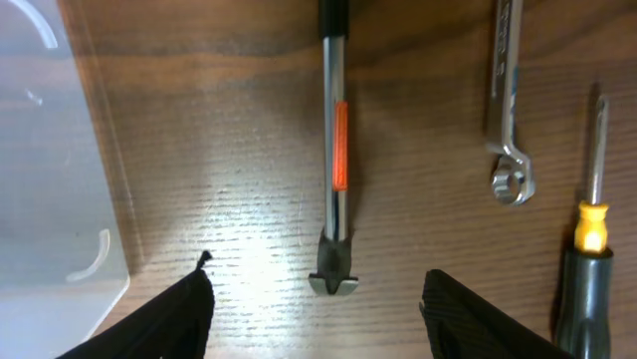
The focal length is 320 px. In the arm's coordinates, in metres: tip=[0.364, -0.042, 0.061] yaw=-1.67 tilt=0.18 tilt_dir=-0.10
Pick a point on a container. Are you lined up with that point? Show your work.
Container: at (50, 170)
Where the gripper would land: (316, 210)
Error right in the picture ≈ -0.136 m
Error up in the picture ≈ 0.020 m
Picture right, in the arm's axes = (cos(yaw), sin(yaw)) = (cos(-1.67), sin(-1.67)) = (-0.099, -0.995)
Picture up, in the arm's axes = (-sin(yaw), cos(yaw)) = (0.995, -0.099)
Move = error right × picture right + error up × picture up = -0.136 × (-0.099, -0.995) + 0.020 × (0.995, -0.099) = (0.033, 0.133) m
Goal = tip + move = (0.364, -0.042) + (0.033, 0.133) = (0.397, 0.091) m
Distance to move = √(0.033² + 0.133²) = 0.137 m
Lined up (within 0.02 m)? 0.137 ≥ 0.02, so no
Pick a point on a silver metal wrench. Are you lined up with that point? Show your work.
Silver metal wrench: at (508, 111)
Where the gripper would land: (316, 210)
Error right in the picture ≈ 0.082 m
Error up in the picture ≈ 0.051 m
Picture right, in the arm's axes = (cos(yaw), sin(yaw)) = (cos(-1.67), sin(-1.67)) = (-0.099, -0.995)
Picture up, in the arm's axes = (-sin(yaw), cos(yaw)) = (0.995, -0.099)
Move = error right × picture right + error up × picture up = 0.082 × (-0.099, -0.995) + 0.051 × (0.995, -0.099) = (0.043, -0.087) m
Goal = tip + move = (0.364, -0.042) + (0.043, -0.087) = (0.407, -0.129) m
Distance to move = √(0.043² + (-0.087)²) = 0.097 m
Lined up (within 0.02 m)? 0.097 ≥ 0.02, so no
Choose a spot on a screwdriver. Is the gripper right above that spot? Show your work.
Screwdriver: at (586, 253)
Where the gripper would land: (316, 210)
Error right in the picture ≈ 0.132 m
Error up in the picture ≈ -0.016 m
Picture right, in the arm's axes = (cos(yaw), sin(yaw)) = (cos(-1.67), sin(-1.67)) = (-0.099, -0.995)
Picture up, in the arm's axes = (-sin(yaw), cos(yaw)) = (0.995, -0.099)
Move = error right × picture right + error up × picture up = 0.132 × (-0.099, -0.995) + (-0.016) × (0.995, -0.099) = (-0.029, -0.130) m
Goal = tip + move = (0.364, -0.042) + (-0.029, -0.130) = (0.335, -0.172) m
Distance to move = √((-0.029)² + (-0.130)²) = 0.133 m
Lined up (within 0.02 m)? 0.133 ≥ 0.02, so no
